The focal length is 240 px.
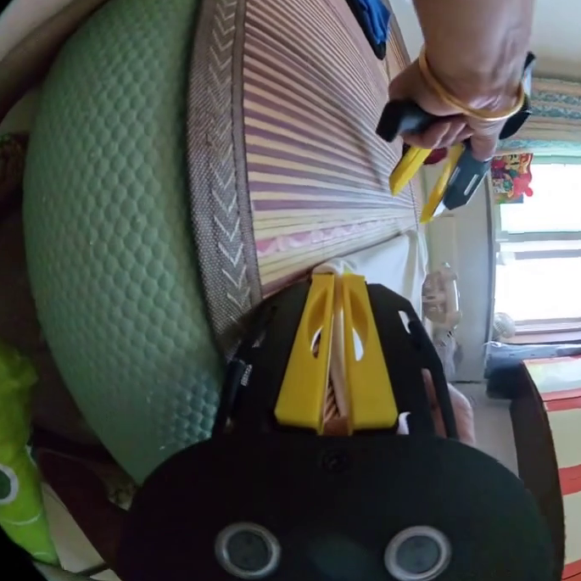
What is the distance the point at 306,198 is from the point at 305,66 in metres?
0.164

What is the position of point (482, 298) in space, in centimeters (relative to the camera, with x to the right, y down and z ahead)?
(214.6, 11.3, 211.9)

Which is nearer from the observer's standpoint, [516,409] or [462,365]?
[516,409]

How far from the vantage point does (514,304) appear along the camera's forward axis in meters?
2.187

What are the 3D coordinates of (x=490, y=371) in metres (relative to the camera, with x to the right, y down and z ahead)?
(2.111, 0.922, 1.892)

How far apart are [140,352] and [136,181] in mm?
102

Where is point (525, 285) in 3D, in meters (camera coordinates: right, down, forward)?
(2.936, -0.024, 2.045)

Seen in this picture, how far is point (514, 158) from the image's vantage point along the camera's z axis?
5.038 feet

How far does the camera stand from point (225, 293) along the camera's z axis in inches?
6.54

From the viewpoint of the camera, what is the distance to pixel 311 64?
0.673 feet

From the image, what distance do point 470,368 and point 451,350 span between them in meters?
0.700

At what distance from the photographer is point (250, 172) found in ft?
0.547

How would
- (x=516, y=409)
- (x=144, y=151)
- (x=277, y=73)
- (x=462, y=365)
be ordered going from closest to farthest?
1. (x=144, y=151)
2. (x=277, y=73)
3. (x=516, y=409)
4. (x=462, y=365)

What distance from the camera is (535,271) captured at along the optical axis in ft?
6.312

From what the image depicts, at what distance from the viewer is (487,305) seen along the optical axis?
2.106 meters

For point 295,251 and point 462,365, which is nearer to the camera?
point 295,251

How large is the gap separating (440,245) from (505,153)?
125.0 cm

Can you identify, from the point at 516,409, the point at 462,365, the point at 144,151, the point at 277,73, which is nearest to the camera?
the point at 144,151

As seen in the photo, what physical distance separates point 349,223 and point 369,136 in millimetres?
190

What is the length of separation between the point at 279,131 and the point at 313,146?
0.059m

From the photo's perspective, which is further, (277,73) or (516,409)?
(516,409)

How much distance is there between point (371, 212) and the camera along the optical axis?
0.375 metres

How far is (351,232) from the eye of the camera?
0.315 m
